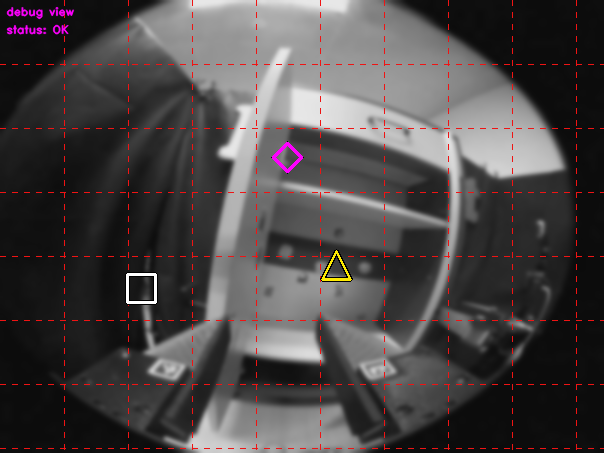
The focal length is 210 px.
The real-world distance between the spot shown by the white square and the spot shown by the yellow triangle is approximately 27.9 in.
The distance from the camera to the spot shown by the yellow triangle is 27.8 in.
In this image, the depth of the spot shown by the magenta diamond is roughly 27.1 in.
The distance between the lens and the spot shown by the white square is 19.8 in.
